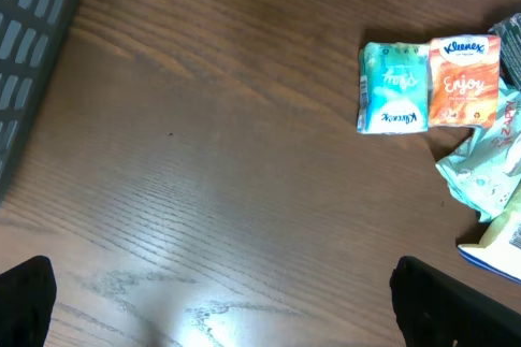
[request] If you stood behind the camera looking the way it points, which hand would be on the side of the small pack located at (392, 114): right or left?
[reply] Right.
[request] If I poke the orange Kleenex pack located at (464, 55) on its left side, will it slide toward the centre of the photo?
[reply] No.
